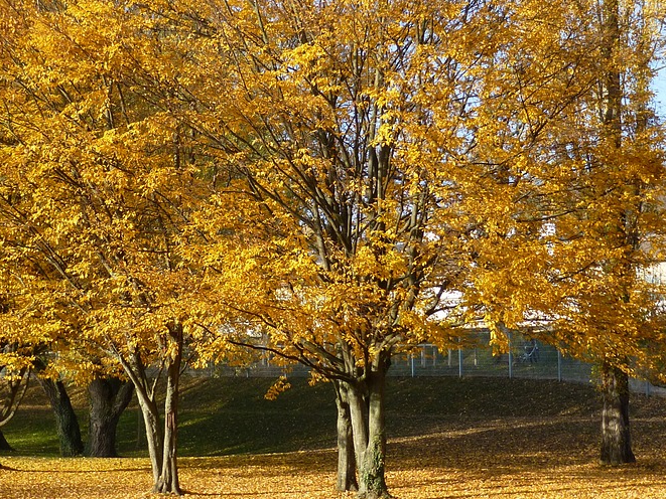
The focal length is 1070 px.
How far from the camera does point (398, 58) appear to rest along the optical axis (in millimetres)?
14879

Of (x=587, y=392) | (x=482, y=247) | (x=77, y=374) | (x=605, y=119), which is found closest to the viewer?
(x=482, y=247)

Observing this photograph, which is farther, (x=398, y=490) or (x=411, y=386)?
(x=411, y=386)

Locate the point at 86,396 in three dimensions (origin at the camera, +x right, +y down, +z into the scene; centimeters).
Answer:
(-992, 594, 4267)

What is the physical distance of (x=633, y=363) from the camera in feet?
75.2

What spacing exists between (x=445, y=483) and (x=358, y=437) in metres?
3.77

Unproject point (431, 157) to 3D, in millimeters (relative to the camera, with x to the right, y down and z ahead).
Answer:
(1228, -1162, 13550)

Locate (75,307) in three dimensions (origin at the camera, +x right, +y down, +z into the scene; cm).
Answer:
(-450, 102, 1845)

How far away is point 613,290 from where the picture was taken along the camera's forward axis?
14.7m

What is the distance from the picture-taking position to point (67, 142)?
15999 millimetres

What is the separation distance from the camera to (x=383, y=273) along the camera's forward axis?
14.3 meters

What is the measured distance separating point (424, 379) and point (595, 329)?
2138cm

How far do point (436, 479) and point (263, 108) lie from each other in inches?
369

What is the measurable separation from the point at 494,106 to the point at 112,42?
18.5ft

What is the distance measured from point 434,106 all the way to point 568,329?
11.6 feet

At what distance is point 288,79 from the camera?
14.3 metres

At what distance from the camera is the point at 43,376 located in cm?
2213

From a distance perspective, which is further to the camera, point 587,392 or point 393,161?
point 587,392

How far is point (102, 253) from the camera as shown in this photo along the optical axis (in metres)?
17.1

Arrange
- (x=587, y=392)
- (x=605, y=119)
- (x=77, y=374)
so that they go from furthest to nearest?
(x=587, y=392), (x=77, y=374), (x=605, y=119)

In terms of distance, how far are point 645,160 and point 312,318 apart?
487cm

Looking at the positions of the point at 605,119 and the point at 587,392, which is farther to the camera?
the point at 587,392

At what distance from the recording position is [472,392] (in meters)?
33.5
